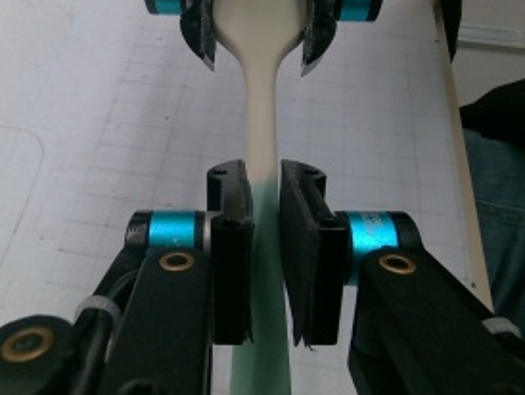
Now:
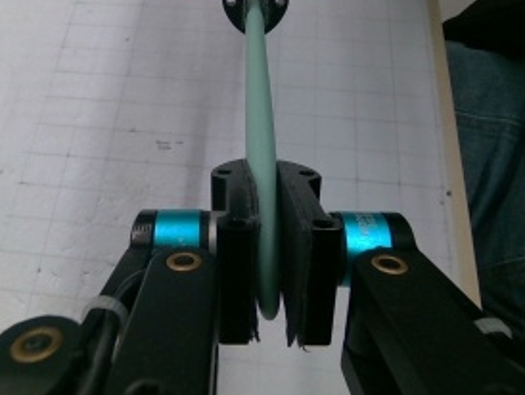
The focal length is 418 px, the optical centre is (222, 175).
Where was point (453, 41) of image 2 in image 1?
[470, 129]
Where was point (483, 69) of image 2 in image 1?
[500, 159]
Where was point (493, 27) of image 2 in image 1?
[507, 120]
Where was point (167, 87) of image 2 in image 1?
[203, 165]
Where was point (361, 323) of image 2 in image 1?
on the gripper
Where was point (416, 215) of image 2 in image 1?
hidden
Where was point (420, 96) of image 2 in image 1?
[443, 187]
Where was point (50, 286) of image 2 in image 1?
hidden
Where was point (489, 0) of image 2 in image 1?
[503, 95]
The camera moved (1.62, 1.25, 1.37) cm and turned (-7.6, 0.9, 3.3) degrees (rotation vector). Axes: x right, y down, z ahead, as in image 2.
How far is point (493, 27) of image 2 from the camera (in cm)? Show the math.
In image 1: (507, 120)
Lens distortion: small
Without the rotation = (507, 120) rotated by (7.6, -0.9, -3.3) degrees = (500, 47)
Parallax in y = 47 - 27 = 20 px
Pixels from centre = 47 - 175 = -128 px
Depth = (focal length * move down - pixels from centre * move ahead) / parallax = (418 * 1.25 - (-128) * 1.37) / 20 = (522.5 - (-175.36)) / 20 = 697.86 / 20 = 34.9 cm
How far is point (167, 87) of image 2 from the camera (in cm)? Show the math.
In image 1: (203, 165)
Lens distortion: small
Without the rotation = (203, 165) rotated by (7.6, -0.9, -3.3) degrees = (194, 110)
Parallax in x = 194 - 167 = 27 px
Pixels from centre = 194 - 222 = -28 px
Depth = (focal length * move right - pixels from centre * move ahead) / parallax = (418 * 1.62 - (-28) * 1.37) / 27 = (677.16 - (-38.36)) / 27 = 715.52 / 27 = 26.5 cm
